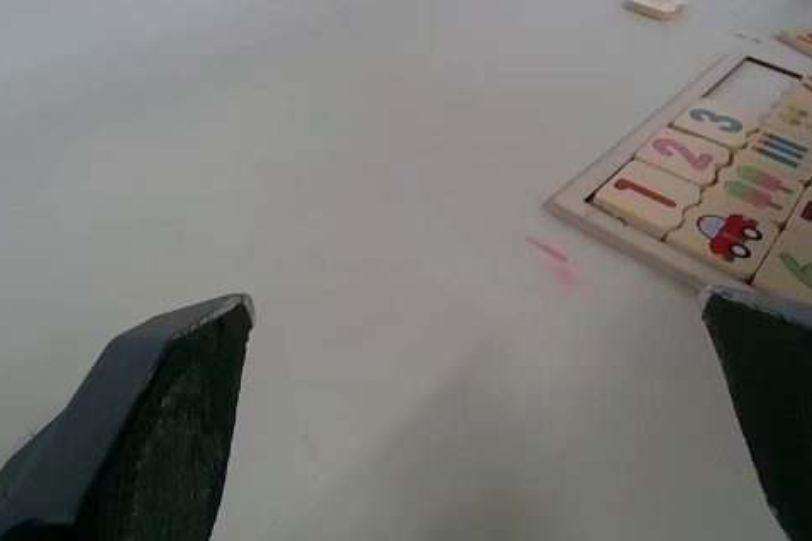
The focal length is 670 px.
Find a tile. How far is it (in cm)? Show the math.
Pixel: (645, 197)
Endpoints: (611, 180), (683, 215)
Size in pixels = √((683 - 611)² + (215 - 180)²) = 80 px
Physical size ≈ 2.7 cm
Distance = focal length × physical size / size in pixels = 670 × 2.7 / 80 = 22.6 cm
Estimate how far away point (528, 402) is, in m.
0.163
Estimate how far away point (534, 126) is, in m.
0.266
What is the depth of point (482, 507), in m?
0.140
